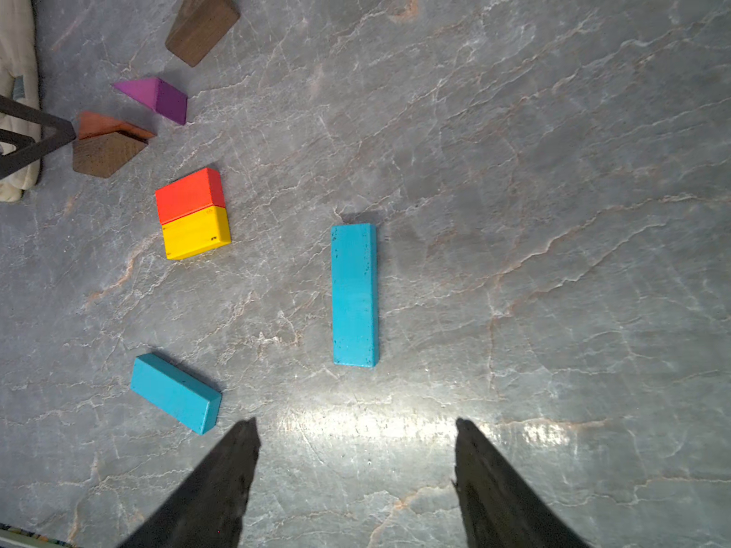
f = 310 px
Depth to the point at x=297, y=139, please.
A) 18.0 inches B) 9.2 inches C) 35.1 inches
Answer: B) 9.2 inches
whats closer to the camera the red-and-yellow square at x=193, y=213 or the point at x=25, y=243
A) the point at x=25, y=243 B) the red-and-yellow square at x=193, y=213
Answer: B) the red-and-yellow square at x=193, y=213
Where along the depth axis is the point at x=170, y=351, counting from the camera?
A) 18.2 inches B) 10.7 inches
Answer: B) 10.7 inches
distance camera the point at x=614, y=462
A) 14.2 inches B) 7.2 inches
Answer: B) 7.2 inches
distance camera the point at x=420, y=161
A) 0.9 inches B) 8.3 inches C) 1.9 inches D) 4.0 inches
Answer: B) 8.3 inches
